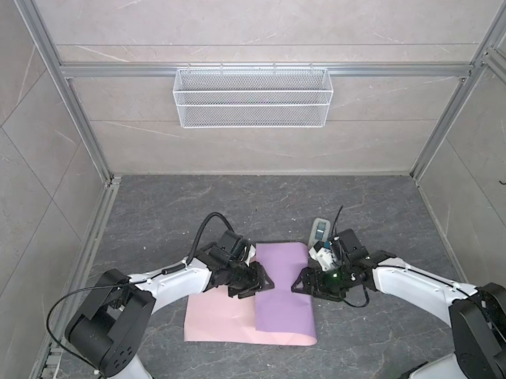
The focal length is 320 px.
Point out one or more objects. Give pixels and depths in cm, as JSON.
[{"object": "white wire mesh basket", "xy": [200, 103], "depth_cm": 95.2}]
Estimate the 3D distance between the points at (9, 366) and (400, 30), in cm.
129.6
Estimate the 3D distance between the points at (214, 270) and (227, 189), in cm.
56.7
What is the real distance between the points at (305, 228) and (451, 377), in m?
0.586
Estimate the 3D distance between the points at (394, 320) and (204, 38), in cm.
92.5
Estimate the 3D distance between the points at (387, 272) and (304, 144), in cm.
65.2
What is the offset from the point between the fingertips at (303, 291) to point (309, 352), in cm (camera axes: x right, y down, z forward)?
0.9, 14.2, -4.9
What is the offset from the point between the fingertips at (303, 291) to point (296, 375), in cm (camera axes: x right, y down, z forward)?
-3.1, 18.4, -8.3
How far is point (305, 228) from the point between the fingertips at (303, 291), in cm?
25.0
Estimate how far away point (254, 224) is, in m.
1.089
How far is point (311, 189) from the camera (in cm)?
118.7
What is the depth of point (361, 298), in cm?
73.7
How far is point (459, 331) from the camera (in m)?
0.465
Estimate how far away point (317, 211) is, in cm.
112.0
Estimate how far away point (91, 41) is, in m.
0.887
